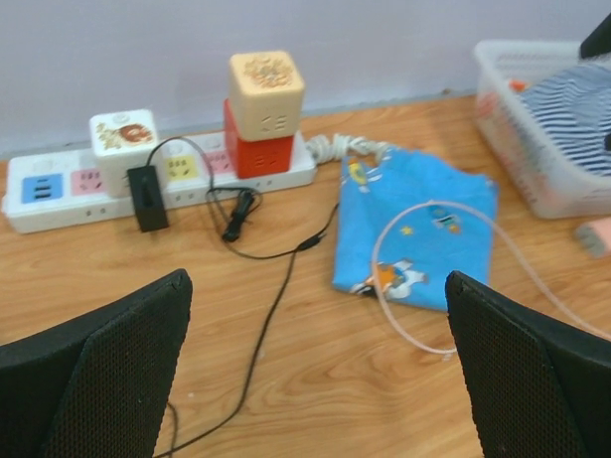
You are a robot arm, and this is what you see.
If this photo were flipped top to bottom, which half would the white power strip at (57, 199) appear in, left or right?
left

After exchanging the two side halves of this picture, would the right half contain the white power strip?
yes

